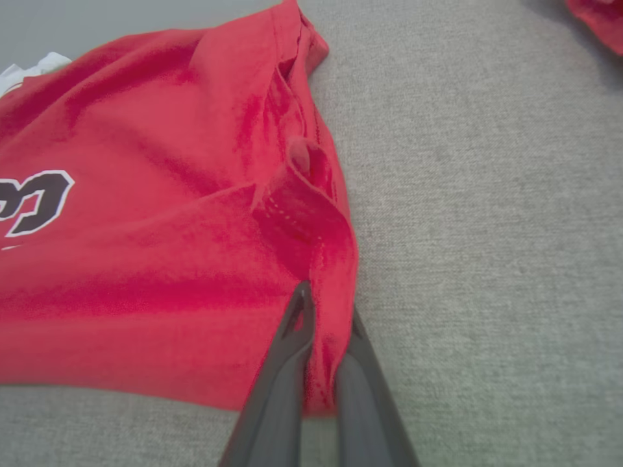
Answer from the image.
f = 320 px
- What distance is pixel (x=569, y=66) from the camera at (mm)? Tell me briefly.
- From the lens, pixel (x=569, y=66) is about 149 millimetres away.
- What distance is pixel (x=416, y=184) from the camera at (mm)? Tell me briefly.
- From the lens, pixel (x=416, y=184) is about 125 millimetres away.
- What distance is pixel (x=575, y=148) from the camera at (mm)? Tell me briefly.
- From the lens, pixel (x=575, y=148) is about 120 millimetres away.
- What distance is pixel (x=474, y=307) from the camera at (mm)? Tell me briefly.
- From the lens, pixel (x=474, y=307) is about 96 millimetres away.
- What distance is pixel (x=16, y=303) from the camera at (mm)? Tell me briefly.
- From the lens, pixel (x=16, y=303) is about 127 millimetres away.
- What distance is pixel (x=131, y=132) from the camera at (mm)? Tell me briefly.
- From the lens, pixel (x=131, y=132) is about 171 millimetres away.
